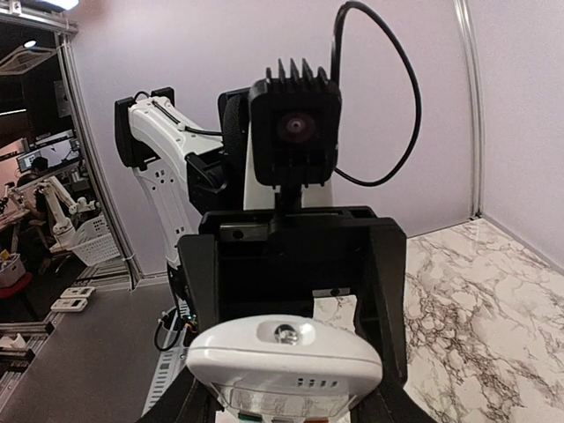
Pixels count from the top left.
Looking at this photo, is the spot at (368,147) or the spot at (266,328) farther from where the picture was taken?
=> spot at (368,147)
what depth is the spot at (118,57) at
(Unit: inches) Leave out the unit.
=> 23.8
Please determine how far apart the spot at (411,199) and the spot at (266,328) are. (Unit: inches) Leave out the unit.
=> 31.8
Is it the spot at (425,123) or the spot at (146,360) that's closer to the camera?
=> spot at (146,360)
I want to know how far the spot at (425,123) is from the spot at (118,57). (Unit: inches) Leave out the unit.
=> 31.5
